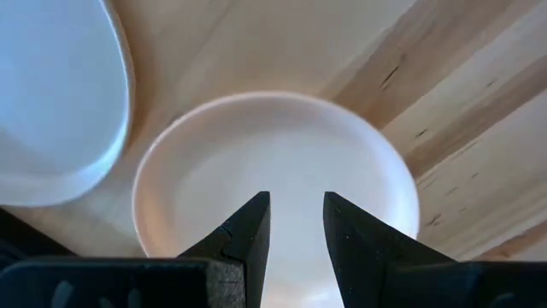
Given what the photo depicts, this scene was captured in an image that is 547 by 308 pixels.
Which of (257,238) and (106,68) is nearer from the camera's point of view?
(257,238)

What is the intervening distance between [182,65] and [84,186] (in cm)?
11.2

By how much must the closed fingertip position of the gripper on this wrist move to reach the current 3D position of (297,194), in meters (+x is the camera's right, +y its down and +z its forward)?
(0.005, 0.008, 0.085)

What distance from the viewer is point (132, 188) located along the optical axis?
0.196 metres

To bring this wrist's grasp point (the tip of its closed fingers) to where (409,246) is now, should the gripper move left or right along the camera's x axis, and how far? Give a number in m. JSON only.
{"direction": "right", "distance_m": 0.021}

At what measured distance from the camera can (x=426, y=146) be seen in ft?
0.576

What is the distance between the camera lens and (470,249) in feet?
0.686

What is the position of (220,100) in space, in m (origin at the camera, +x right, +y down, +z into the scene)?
(-0.034, -0.034, 0.168)

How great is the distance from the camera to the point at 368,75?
0.520 feet

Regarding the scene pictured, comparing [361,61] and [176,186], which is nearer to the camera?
[361,61]

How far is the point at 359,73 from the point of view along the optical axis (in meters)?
0.158

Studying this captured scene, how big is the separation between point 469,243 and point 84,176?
0.285 metres

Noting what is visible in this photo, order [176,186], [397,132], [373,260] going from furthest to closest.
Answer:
1. [176,186]
2. [397,132]
3. [373,260]

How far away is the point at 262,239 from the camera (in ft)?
0.259

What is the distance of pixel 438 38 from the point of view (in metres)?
0.148

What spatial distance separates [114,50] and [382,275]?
0.175 m

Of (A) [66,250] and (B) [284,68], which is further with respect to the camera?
(A) [66,250]

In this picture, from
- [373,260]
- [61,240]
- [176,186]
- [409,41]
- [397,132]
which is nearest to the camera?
[373,260]

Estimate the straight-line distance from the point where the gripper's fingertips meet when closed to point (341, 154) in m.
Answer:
0.076

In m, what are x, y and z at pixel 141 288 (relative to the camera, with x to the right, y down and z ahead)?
(-0.017, 0.017, 0.035)

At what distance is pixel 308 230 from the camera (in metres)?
0.208

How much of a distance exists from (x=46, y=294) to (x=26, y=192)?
22.6 centimetres

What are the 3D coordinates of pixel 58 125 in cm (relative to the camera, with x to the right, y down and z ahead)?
(-14.3, -2.1, 18.1)

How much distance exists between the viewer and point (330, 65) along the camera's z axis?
0.157 meters

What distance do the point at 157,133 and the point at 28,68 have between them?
83mm

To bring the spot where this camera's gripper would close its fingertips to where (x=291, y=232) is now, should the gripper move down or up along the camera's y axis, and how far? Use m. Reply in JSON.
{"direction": "down", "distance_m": 0.038}

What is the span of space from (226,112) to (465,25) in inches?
5.52
